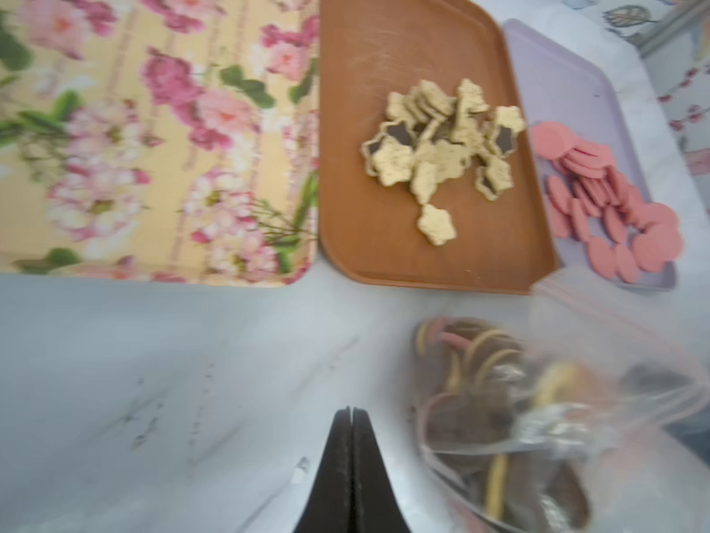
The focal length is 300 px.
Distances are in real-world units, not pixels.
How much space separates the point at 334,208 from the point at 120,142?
120mm

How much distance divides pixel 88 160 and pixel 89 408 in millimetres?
110

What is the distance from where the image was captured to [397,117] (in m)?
0.225

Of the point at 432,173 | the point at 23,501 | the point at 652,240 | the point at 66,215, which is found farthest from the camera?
the point at 652,240

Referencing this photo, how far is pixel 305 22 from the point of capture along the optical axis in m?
0.225

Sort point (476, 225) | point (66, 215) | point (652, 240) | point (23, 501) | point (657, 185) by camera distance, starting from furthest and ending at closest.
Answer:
point (657, 185), point (652, 240), point (476, 225), point (66, 215), point (23, 501)

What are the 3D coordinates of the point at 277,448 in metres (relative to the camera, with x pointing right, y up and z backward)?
(-0.039, -0.085, -0.152)

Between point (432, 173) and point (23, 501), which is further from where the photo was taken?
point (432, 173)

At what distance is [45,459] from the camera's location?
0.119 meters

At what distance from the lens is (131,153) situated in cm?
15.6

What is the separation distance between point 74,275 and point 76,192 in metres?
0.044

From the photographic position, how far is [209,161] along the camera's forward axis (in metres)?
0.172

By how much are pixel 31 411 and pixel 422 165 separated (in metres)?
0.236

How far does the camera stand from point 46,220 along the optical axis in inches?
5.32

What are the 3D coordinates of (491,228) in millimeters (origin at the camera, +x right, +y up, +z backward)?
(117, 31, -255)

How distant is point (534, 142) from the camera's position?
30.9 centimetres

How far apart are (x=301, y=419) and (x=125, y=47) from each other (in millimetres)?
219

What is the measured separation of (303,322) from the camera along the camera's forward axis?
173 millimetres

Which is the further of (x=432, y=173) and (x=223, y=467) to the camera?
(x=432, y=173)

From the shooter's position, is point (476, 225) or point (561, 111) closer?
point (476, 225)

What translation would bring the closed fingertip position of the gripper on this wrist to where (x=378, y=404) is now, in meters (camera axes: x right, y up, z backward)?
(0.014, -0.028, -0.082)

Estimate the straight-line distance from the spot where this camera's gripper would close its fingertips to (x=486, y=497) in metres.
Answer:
0.076

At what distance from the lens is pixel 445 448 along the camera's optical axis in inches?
5.72

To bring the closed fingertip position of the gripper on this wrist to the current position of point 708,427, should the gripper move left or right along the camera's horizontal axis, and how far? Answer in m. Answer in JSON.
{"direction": "right", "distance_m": 0.136}

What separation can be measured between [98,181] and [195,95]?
0.072 meters

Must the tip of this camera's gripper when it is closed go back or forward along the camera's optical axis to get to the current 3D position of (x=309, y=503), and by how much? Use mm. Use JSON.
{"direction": "back", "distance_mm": 34}

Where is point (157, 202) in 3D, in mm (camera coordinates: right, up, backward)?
(-104, 32, -156)
